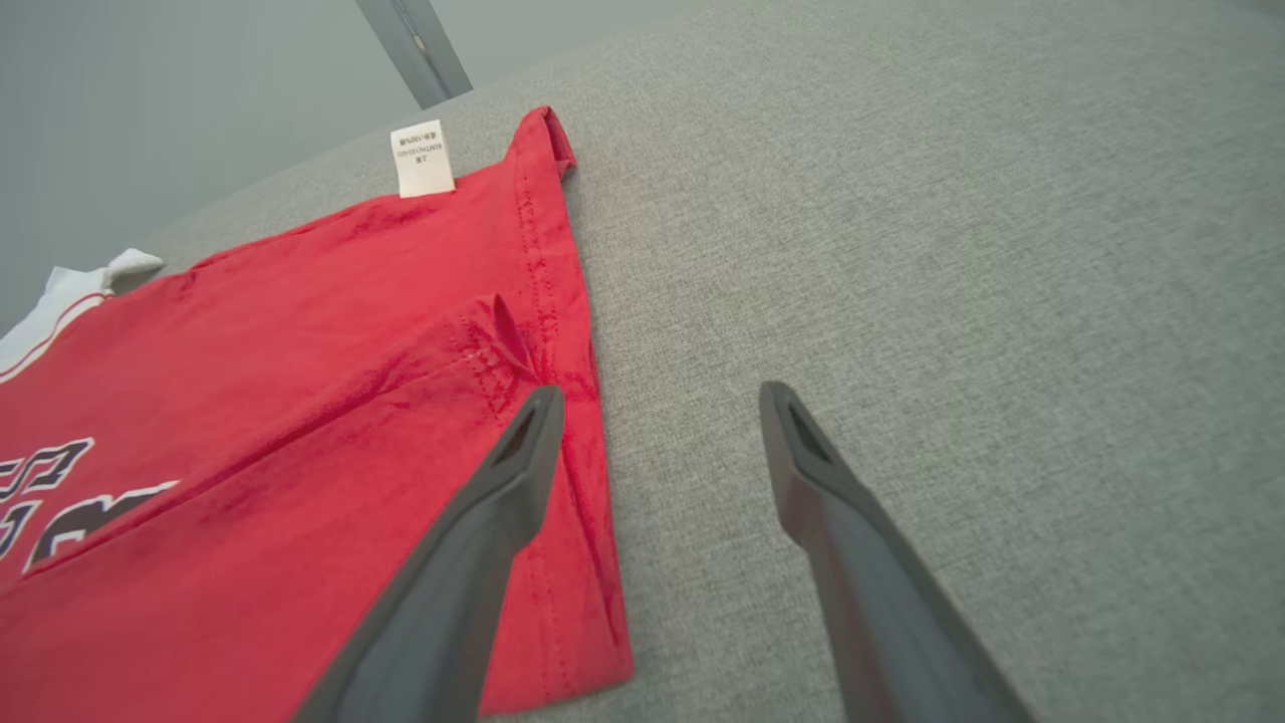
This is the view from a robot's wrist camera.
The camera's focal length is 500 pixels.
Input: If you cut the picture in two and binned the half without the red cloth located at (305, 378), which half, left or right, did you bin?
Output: right
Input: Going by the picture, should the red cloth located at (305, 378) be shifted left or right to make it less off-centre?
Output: right
